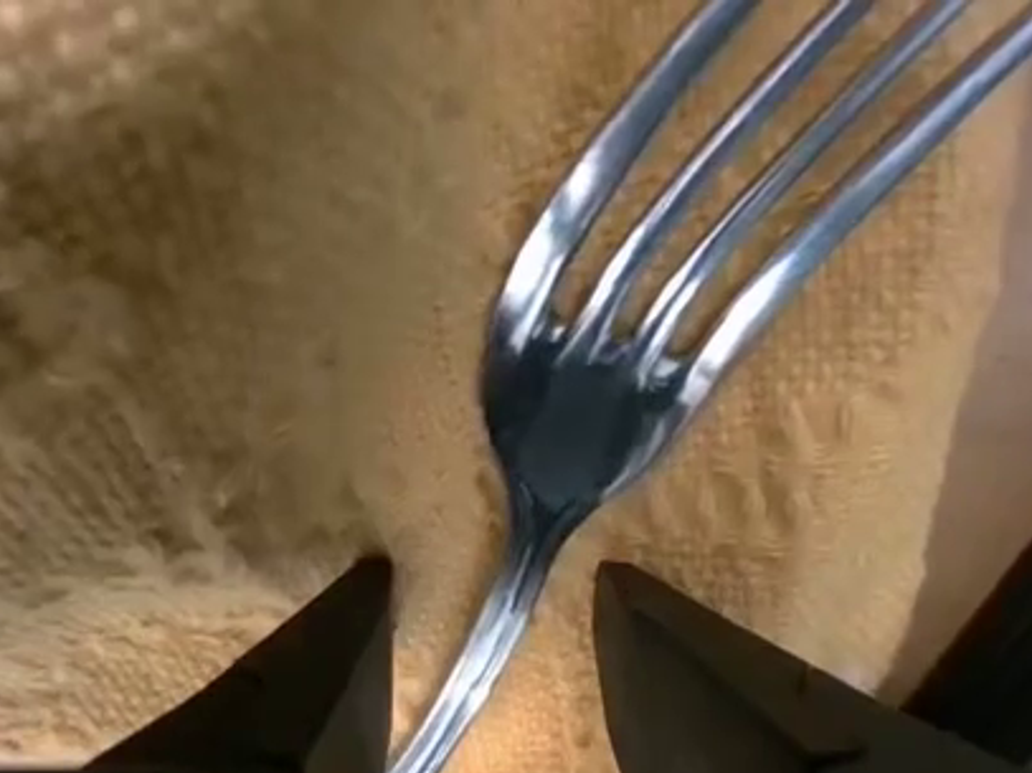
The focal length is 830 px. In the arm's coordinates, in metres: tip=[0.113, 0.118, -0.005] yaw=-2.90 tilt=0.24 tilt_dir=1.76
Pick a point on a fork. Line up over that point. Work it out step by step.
Fork: pixel (571, 432)
Where the gripper would land: (505, 592)
Offset right in the picture ≈ 0.006 m
Offset up in the picture ≈ 0.027 m
Picture right, in the arm's axes = (cos(yaw), sin(yaw)) = (cos(-2.90), sin(-2.90)) = (-0.971, -0.239)
Picture up, in the arm's axes = (-sin(yaw), cos(yaw)) = (0.239, -0.971)
Move = offset right × picture right + offset up × picture up = 0.006 × (-0.971, -0.239) + 0.027 × (0.239, -0.971) = (0.001, -0.028) m
Goal = tip + move = (0.113, 0.118) + (0.001, -0.028) = (0.114, 0.090) m
Length of the move = √(0.001² + (-0.028)²) = 0.028 m
Lined up to begin with (within 0.02 m)? 0.028 ≥ 0.02, so no
